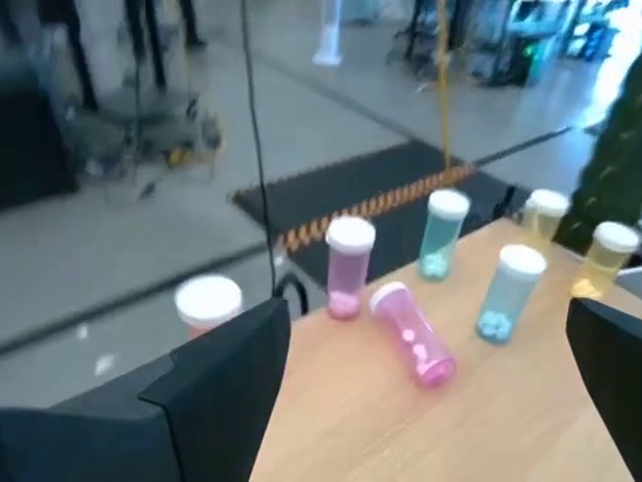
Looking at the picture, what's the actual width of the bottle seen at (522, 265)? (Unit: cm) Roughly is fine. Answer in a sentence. The true width of the bottle seen at (522, 265) is 2 cm.
